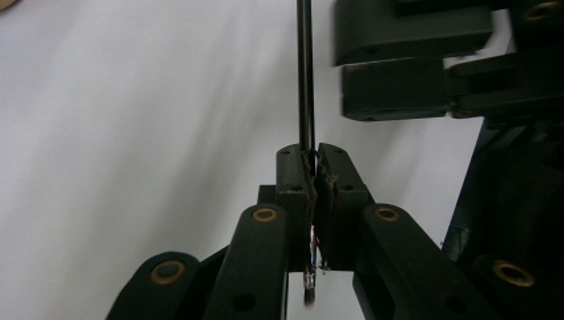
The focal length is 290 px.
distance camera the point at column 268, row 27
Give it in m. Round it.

0.20 metres

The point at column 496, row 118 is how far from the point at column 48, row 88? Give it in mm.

248 millimetres

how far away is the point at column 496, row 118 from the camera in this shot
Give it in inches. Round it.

5 inches

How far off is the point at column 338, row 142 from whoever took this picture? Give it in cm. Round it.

20 centimetres

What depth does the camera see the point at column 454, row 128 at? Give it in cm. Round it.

22 centimetres

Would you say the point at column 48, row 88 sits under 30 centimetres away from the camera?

yes

